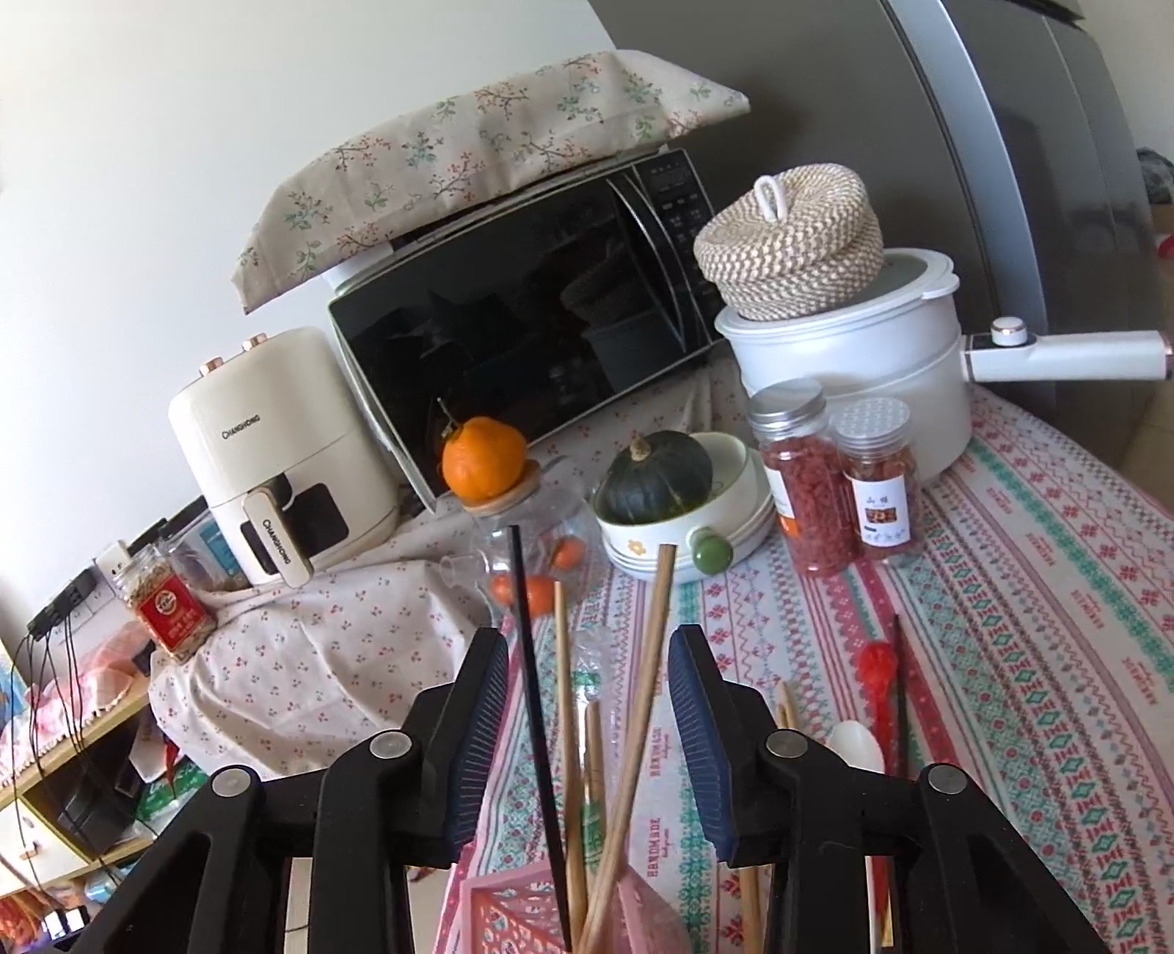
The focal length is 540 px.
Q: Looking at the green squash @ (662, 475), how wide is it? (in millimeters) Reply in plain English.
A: The width across the green squash @ (662, 475) works out to 104 millimeters.
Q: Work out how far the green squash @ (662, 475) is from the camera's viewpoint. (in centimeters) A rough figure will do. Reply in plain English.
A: The camera sees the green squash @ (662, 475) at a depth of 45 centimeters.
